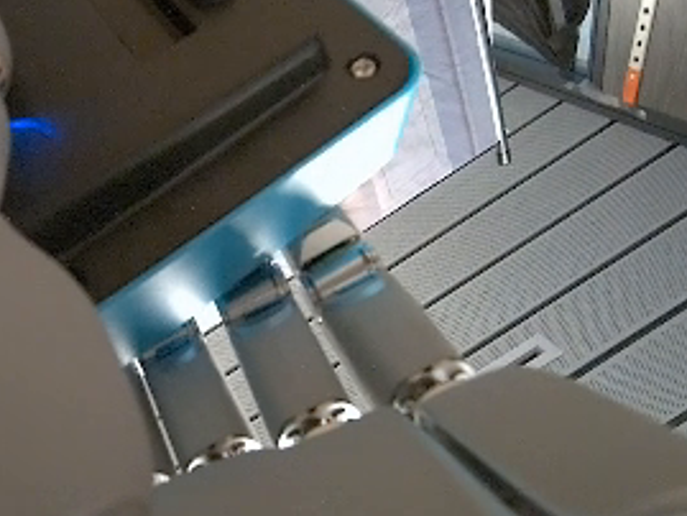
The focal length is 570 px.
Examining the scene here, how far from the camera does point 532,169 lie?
2544mm

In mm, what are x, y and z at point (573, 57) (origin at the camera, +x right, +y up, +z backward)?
(804, 695, -2679)

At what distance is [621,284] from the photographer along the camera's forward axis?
6.988 ft

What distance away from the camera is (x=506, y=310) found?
2.130 m

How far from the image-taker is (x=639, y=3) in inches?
92.98

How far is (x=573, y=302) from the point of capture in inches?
83.19

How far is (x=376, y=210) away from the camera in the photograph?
3.820ft

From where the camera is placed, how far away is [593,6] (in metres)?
2.498

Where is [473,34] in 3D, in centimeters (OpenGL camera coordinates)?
(19.0, 33.9, -110.9)

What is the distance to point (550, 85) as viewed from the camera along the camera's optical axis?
9.194ft

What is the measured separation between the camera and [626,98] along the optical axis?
2.591 meters

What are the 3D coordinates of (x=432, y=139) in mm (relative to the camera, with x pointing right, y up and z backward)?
(140, 195, -1173)
